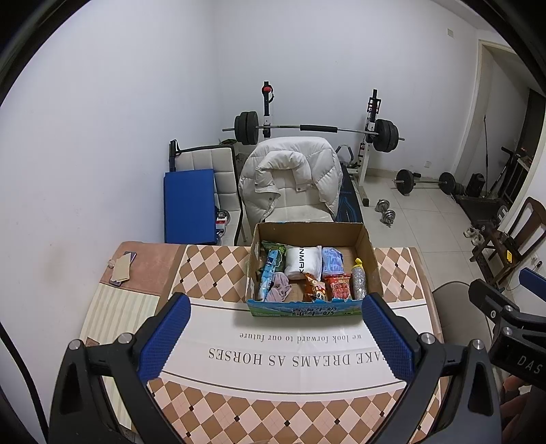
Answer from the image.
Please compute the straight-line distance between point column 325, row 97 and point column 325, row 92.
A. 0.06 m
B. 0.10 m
A. 0.06 m

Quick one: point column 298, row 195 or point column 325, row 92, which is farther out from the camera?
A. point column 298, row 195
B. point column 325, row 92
B. point column 325, row 92

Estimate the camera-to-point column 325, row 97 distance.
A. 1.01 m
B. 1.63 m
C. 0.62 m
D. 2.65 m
B. 1.63 m

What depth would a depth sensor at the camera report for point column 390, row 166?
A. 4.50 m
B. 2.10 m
B. 2.10 m

